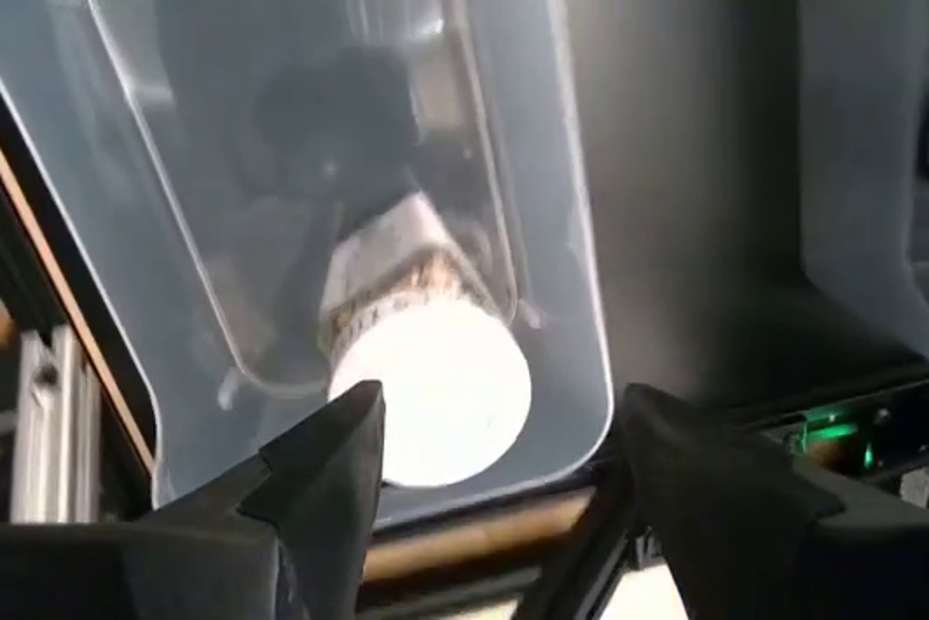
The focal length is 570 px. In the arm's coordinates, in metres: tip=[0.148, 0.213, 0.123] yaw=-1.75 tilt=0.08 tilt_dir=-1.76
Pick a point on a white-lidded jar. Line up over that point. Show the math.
White-lidded jar: pixel (419, 369)
Where the gripper would land: (477, 327)
Offset right in the picture ≈ -0.015 m
Offset up in the picture ≈ -0.009 m
Picture right, in the arm's axes = (cos(yaw), sin(yaw)) = (cos(-1.75), sin(-1.75)) = (-0.178, -0.984)
Picture up, in the arm's axes = (-sin(yaw), cos(yaw)) = (0.984, -0.178)
Move = offset right × picture right + offset up × picture up = -0.015 × (-0.178, -0.984) + (-0.009) × (0.984, -0.178) = (-0.006, 0.016) m
Target = tip + move = (0.148, 0.213) + (-0.006, 0.016) = (0.142, 0.229) m
Distance to move = √((-0.006)² + 0.016²) = 0.017 m
Lined up already (within 0.02 m)? 0.017 < 0.02, so yes
